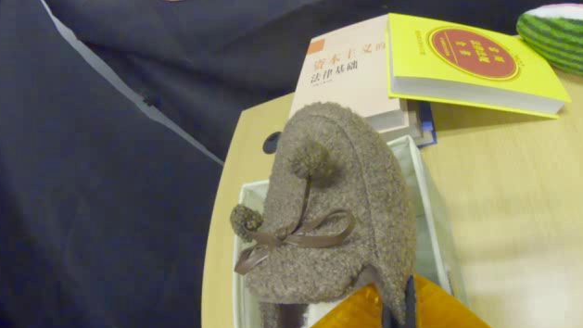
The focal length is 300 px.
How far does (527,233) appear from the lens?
254 millimetres

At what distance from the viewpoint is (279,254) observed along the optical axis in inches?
5.38

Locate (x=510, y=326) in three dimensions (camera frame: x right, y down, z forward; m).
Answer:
(0.211, 0.211, 0.209)

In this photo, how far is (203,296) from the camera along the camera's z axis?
514mm

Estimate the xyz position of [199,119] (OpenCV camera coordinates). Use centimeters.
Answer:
(-29.3, -15.1, 88.5)

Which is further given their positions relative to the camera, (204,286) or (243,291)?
(204,286)

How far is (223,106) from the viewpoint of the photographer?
0.827m

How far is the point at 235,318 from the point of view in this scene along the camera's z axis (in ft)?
0.800

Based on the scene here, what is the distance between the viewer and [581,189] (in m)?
0.230

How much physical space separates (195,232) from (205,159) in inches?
10.24

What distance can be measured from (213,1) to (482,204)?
2.253ft

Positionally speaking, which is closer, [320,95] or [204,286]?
[320,95]

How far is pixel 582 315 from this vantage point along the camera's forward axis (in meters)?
0.156

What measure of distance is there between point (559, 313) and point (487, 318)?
84 mm

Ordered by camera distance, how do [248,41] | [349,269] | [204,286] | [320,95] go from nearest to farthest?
[349,269] < [320,95] < [204,286] < [248,41]

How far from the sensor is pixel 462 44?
1.086 feet

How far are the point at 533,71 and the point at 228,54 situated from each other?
64.2cm

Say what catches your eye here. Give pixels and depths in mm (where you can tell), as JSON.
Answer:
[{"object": "open clear storage box", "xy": [433, 219]}, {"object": "brown fuzzy shoe", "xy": [335, 210], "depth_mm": 135}]
